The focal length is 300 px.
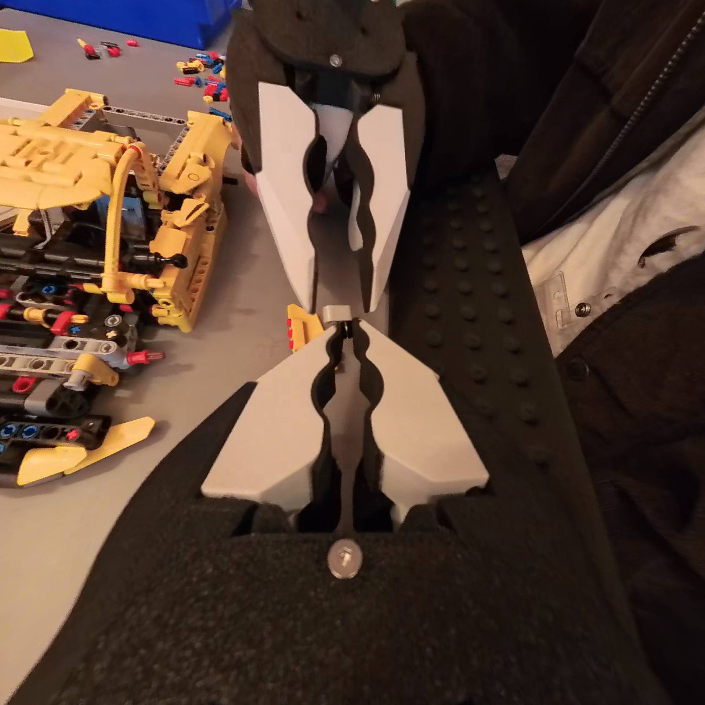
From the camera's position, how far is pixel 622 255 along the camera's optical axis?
0.171 meters

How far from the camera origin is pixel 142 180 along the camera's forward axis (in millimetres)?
166

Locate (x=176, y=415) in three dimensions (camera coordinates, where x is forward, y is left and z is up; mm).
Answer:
(157, 94, -33)

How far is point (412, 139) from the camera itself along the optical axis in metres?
0.149

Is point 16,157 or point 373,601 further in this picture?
point 16,157

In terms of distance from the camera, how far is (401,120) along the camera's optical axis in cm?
14.8

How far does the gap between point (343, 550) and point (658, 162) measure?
289 mm

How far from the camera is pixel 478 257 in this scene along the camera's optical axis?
21.6 centimetres

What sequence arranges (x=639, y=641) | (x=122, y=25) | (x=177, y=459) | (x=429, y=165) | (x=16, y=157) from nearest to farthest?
(x=177, y=459), (x=639, y=641), (x=16, y=157), (x=429, y=165), (x=122, y=25)

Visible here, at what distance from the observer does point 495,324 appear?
7.36 inches

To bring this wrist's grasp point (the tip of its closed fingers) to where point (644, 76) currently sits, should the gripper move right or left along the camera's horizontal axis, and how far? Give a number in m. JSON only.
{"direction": "right", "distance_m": 0.163}

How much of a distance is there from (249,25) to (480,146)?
0.656 feet

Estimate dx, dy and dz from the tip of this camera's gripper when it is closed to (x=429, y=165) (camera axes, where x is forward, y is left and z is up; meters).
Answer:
(0.086, -0.062, 0.137)

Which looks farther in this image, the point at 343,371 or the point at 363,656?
the point at 343,371

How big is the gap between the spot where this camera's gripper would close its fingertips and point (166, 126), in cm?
20.6

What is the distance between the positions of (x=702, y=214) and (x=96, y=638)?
247 mm

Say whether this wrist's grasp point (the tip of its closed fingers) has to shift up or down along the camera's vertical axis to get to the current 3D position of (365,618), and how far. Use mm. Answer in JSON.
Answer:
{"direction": "down", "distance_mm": 53}

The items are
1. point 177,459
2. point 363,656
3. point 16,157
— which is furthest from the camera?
point 16,157

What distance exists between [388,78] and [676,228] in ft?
0.528

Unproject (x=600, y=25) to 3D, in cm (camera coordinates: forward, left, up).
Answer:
(18.0, -15.1, 20.0)

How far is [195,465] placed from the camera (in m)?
0.069

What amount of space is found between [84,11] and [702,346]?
0.638 meters

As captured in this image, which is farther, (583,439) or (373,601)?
(583,439)

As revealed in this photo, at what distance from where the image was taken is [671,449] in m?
0.133

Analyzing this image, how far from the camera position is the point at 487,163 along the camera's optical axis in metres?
0.280

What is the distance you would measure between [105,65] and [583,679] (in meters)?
0.532

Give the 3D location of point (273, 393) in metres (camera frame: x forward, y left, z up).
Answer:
(0.090, 0.024, -0.012)
